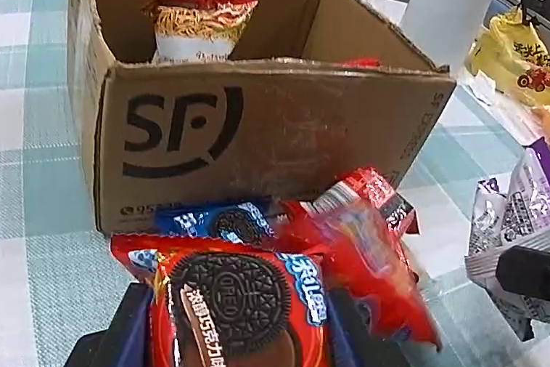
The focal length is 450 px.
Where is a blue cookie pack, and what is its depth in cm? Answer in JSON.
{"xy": [222, 220], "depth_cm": 27.3}
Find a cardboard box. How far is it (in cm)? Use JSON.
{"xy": [251, 133], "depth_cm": 25.6}
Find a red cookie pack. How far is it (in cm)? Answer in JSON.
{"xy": [240, 365], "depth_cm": 9.8}
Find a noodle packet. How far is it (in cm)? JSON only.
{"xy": [200, 27], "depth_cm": 34.5}
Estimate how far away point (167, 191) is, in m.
0.269
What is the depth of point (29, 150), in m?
0.327
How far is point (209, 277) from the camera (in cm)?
11.1
